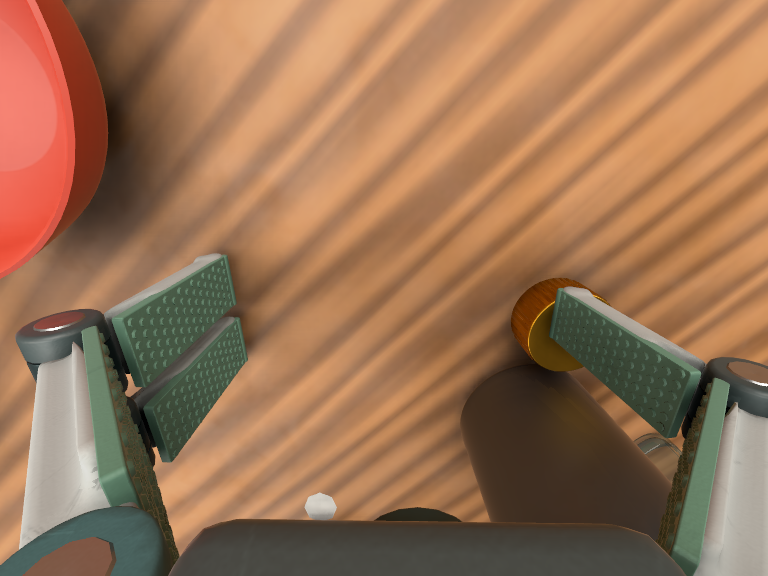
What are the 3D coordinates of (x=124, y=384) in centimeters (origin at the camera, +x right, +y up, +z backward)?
(-8.5, -3.2, -11.2)

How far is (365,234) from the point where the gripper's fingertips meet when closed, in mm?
41

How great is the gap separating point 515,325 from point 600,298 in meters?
0.042

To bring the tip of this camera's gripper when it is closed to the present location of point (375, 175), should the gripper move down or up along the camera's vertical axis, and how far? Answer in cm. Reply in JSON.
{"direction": "up", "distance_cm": 6.3}

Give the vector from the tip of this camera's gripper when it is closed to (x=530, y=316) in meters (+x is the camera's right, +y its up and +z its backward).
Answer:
(0.067, -0.004, 0.002)

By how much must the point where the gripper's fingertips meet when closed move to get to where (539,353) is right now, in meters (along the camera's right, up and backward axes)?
(0.073, -0.023, -0.002)

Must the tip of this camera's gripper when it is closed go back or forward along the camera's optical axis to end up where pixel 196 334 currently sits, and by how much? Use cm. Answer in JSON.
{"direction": "back", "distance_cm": 3.4}

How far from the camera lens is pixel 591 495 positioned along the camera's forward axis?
127 mm

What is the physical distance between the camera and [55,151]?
143mm

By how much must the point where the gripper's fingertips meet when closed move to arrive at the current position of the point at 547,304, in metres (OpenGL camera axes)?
(0.073, 0.003, 0.008)

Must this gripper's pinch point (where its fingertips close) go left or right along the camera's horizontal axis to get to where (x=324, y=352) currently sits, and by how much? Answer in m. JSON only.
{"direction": "left", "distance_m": 0.041}

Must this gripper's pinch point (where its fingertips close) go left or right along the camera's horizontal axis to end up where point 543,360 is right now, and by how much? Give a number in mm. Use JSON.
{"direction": "right", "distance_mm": 76}

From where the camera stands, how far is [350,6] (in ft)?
0.447

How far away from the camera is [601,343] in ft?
0.450

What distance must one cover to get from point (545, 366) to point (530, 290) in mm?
41

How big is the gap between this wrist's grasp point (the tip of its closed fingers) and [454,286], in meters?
0.034

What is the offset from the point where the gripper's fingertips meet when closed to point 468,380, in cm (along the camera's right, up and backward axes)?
(4.4, -4.5, -3.3)

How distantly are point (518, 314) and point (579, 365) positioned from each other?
0.135 feet

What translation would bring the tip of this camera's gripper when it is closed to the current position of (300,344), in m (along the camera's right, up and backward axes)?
(-0.054, -0.021, -0.017)

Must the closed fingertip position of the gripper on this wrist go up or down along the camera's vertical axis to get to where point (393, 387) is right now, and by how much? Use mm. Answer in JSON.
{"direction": "down", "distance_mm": 49}
